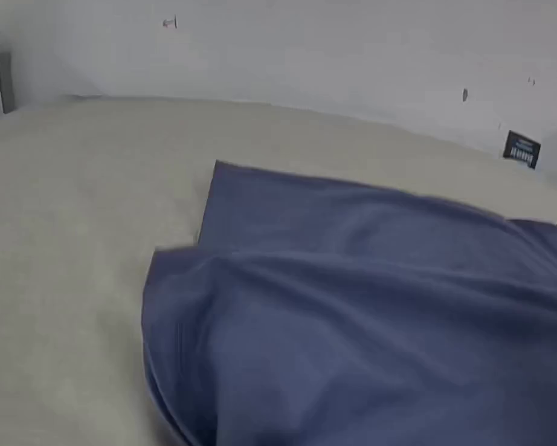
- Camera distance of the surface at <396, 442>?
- 4.7 inches
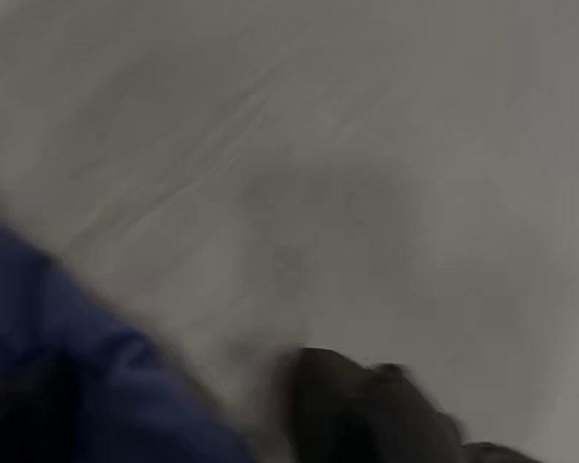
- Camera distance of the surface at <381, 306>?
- 4.7 inches
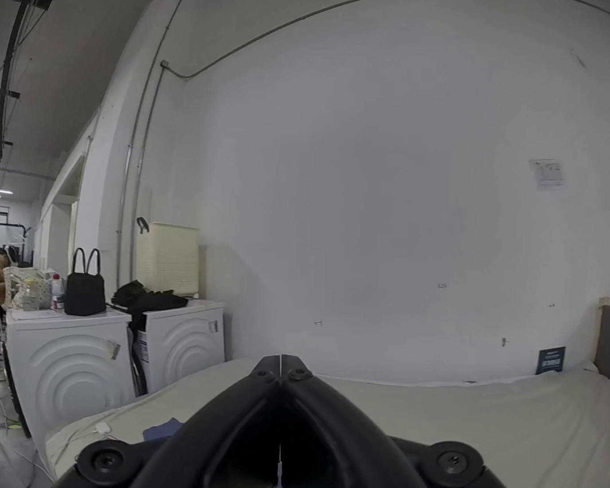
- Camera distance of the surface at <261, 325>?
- 64.6 inches
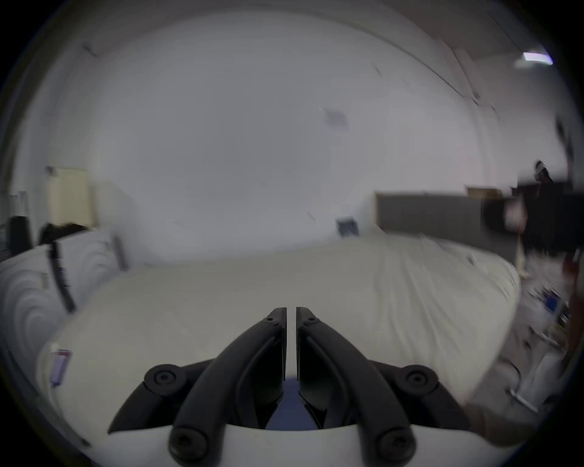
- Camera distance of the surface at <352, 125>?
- 50.7 inches
